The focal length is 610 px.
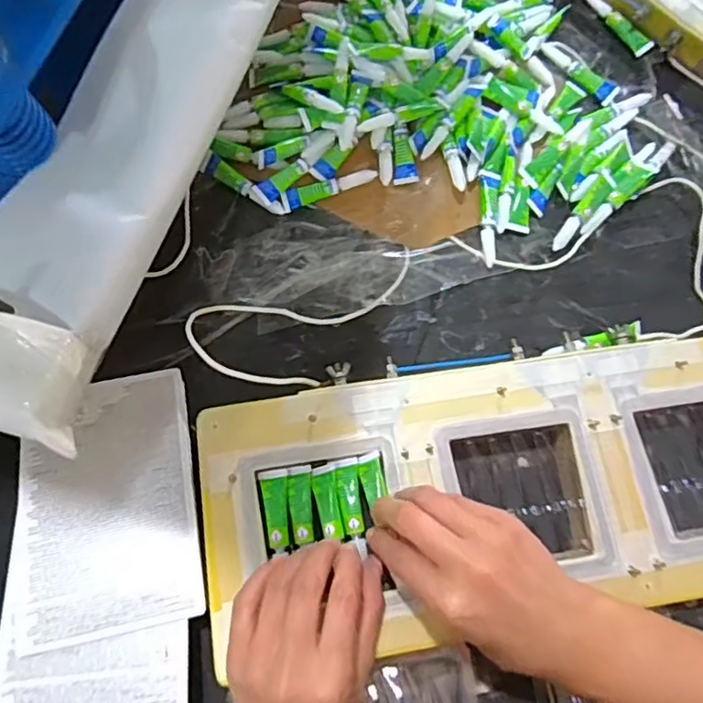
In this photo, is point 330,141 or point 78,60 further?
point 330,141

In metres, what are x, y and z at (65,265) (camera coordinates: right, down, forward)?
(-0.166, -0.051, 0.345)

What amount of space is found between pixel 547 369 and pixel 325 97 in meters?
0.28

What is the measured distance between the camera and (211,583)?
41.0 cm

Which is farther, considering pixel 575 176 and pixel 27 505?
pixel 575 176

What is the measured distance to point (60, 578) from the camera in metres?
0.41

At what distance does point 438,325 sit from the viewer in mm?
497

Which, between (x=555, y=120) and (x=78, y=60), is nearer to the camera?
(x=78, y=60)

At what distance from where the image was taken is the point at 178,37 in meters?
0.38

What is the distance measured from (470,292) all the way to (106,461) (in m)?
0.30

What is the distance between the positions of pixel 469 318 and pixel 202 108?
0.26 meters

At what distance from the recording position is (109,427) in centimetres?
44.7

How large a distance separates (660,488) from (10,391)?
0.42 m

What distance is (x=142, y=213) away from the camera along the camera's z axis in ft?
1.21

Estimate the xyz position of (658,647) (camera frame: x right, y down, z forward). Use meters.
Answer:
(0.159, 0.151, 0.348)

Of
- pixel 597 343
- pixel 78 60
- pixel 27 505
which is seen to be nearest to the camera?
pixel 78 60

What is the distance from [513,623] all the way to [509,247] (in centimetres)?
29.0

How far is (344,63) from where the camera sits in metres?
0.49

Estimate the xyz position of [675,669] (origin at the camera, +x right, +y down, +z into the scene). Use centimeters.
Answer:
(16.6, 16.1, 34.5)

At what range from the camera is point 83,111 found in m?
0.36

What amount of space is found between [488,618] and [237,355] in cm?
24.5

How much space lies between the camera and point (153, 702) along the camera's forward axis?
0.39m

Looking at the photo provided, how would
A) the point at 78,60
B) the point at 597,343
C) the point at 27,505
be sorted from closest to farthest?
the point at 78,60, the point at 27,505, the point at 597,343
